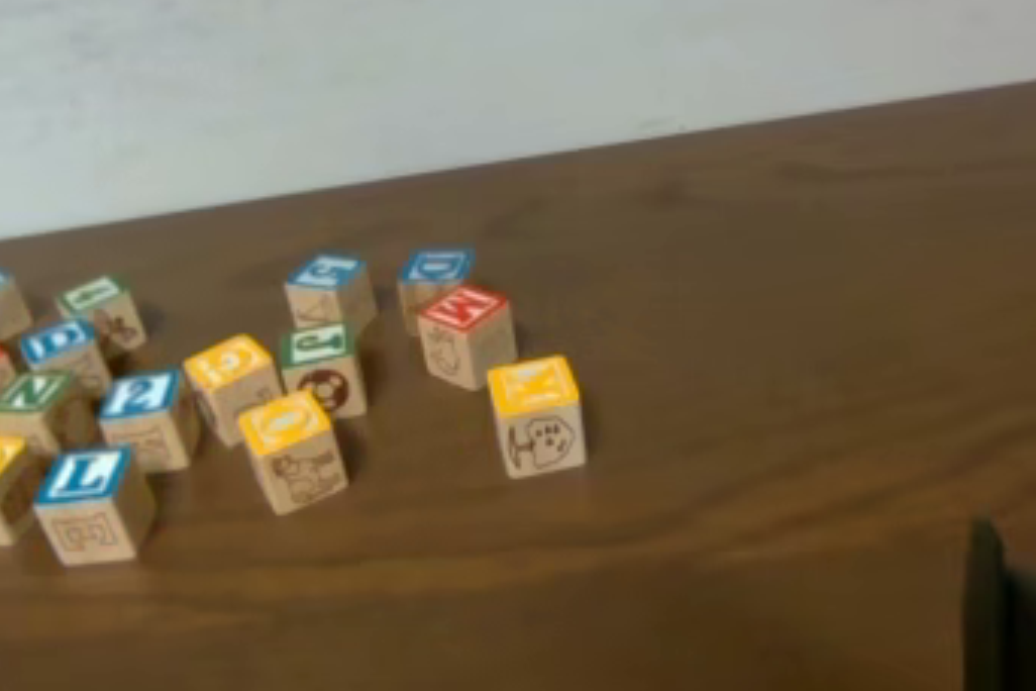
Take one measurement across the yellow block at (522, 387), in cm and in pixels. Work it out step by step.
True span: about 3.0 cm
Endpoints: (491, 394), (571, 378)
Apparent span = sqrt((571 - 491)^2 + (394 - 378)^2) = 82 px
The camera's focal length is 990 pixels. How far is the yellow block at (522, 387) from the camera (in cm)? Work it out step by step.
Depth = focal length * true span / apparent span = 990 * 3.0 / 82 = 36.2 cm
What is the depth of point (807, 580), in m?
0.300
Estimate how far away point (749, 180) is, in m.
0.541
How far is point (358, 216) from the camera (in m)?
0.584
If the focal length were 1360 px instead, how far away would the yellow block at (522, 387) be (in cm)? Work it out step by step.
Depth = focal length * true span / apparent span = 1360 * 3.0 / 82 = 49.8 cm
